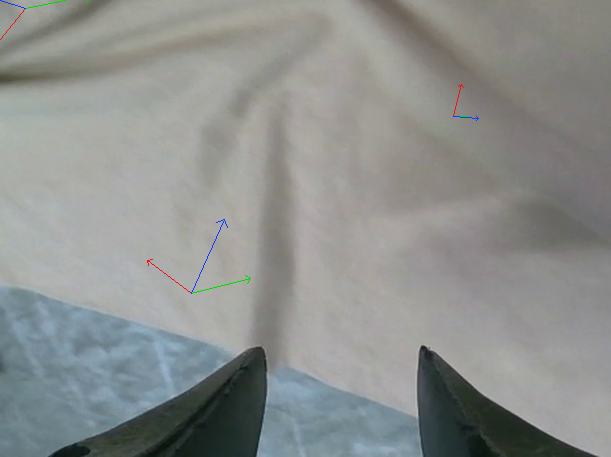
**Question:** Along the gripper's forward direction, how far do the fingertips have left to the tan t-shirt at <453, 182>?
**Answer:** 0.055 m

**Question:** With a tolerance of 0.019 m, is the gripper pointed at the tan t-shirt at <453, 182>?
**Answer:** no

